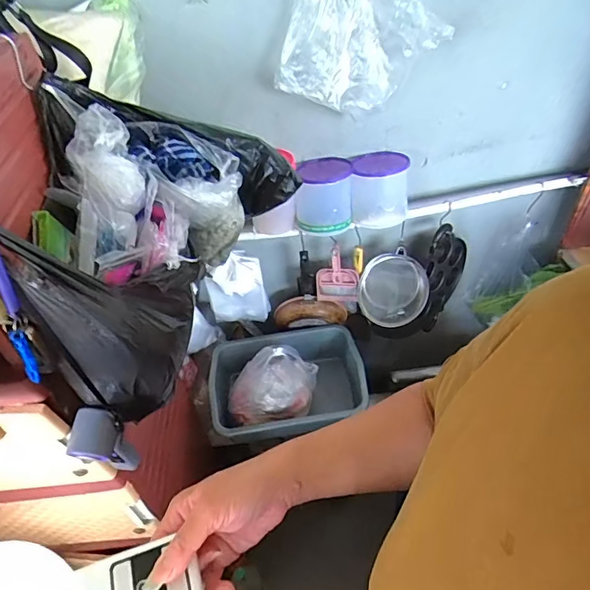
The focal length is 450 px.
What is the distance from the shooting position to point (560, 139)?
1.17 meters

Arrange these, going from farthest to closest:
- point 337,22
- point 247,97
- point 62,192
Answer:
point 247,97
point 337,22
point 62,192

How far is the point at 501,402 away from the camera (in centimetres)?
25.6

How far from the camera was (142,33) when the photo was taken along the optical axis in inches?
37.30

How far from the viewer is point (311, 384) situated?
4.018ft

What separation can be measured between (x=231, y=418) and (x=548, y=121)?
3.701 feet

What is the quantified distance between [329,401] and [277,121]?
32.90 inches

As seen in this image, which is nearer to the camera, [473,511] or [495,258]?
[473,511]

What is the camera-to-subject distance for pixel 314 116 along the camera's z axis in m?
1.08

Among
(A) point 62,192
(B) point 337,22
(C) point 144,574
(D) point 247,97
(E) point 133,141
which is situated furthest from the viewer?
(D) point 247,97

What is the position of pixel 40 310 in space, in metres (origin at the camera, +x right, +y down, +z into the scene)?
(-0.278, 0.017, 0.493)

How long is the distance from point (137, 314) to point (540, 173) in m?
1.15

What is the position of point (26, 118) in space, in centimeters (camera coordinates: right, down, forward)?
(-35.8, -23.6, 60.3)

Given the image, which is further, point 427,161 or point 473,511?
point 427,161

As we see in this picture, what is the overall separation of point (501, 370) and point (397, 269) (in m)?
1.00

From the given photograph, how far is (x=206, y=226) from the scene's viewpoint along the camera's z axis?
28.10 inches

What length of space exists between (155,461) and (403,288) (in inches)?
37.86

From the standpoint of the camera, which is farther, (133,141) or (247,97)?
(247,97)

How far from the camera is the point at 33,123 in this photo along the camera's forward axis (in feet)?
1.99

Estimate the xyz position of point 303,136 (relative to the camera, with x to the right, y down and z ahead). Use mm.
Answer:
(22, -398, 1137)

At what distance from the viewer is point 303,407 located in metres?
1.22

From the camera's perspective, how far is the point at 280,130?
1.12 m

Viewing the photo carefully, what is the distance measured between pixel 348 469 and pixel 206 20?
2.933 feet
